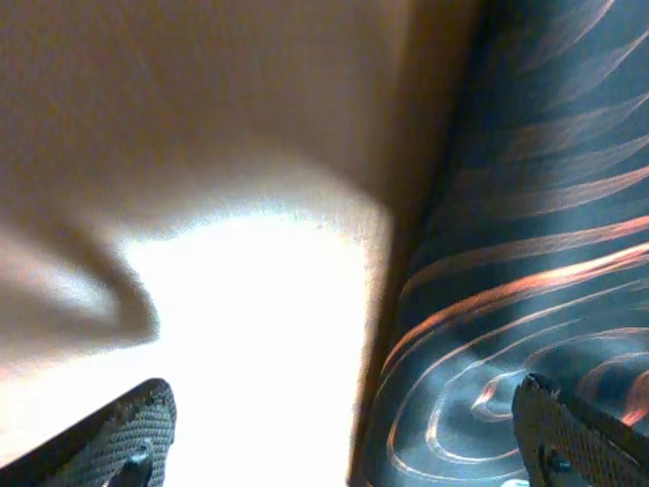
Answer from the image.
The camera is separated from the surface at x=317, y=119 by 10.2 cm.
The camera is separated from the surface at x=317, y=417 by 14.0 cm.
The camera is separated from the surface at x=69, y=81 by 8.5 cm.
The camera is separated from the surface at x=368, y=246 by 12.1 cm.
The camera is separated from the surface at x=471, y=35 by 10.6 cm.
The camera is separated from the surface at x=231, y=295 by 11.3 cm.
